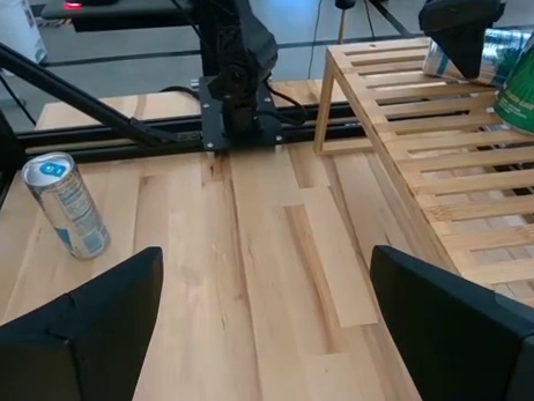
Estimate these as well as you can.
> Left of the end effector or right of it, where's the silver can near (52, 179)?
A) left
B) right
A)
> Would the silver can near (52, 179) remain out ahead of the end effector after it moves 6 in forward?
A) Yes
B) No
A)
